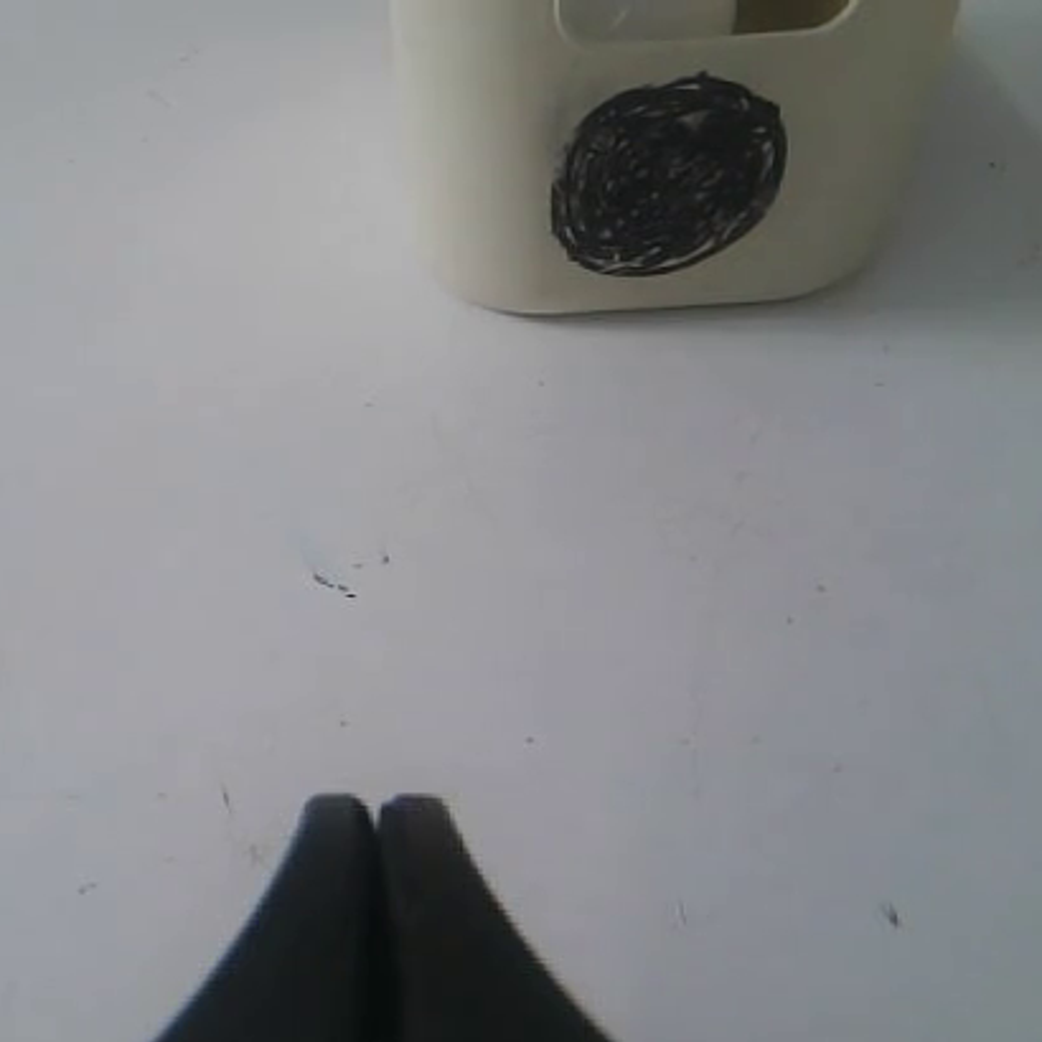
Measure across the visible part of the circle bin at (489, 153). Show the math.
Actual span ≈ 14.3 cm
Opposite edges: (412, 158), (908, 158)
Span in pixels = 908 - 412 = 496 px
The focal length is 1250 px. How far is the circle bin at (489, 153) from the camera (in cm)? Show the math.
Distance = focal length · actual span / span in pixels = 1250 · 14.3 / 496 = 36.0 cm
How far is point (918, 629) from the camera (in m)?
0.30
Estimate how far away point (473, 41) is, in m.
0.33
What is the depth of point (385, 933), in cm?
9.1
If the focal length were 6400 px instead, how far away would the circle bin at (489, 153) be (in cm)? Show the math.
Distance = focal length · actual span / span in pixels = 6400 · 14.3 / 496 = 184.5 cm
